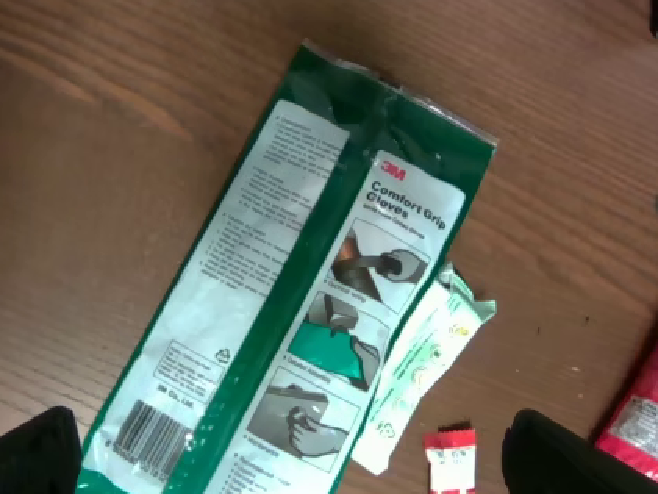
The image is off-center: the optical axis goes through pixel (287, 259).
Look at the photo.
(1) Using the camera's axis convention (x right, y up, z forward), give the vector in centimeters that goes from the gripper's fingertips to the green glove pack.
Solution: (-3.2, -5.9, 18.2)
